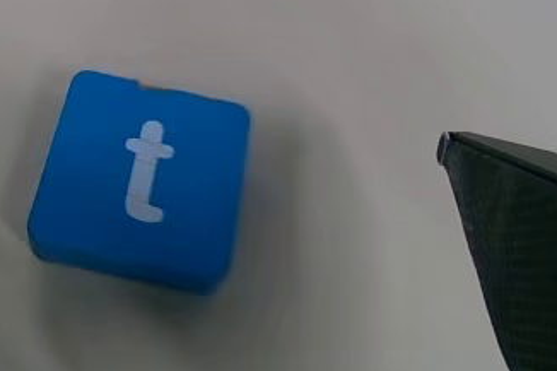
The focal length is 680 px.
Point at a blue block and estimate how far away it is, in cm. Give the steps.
Pixel: (139, 197)
Edges: (47, 161), (239, 202)
Size in pixels = sqrt((239 - 47)**2 + (202 - 161)**2) = 196 px
Actual size ~ 3.3 cm
Distance = focal length * actual size / size in pixels = 680 * 3.3 / 196 = 11.4 cm
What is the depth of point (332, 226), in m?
0.130
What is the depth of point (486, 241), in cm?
9.0
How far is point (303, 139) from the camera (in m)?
0.140
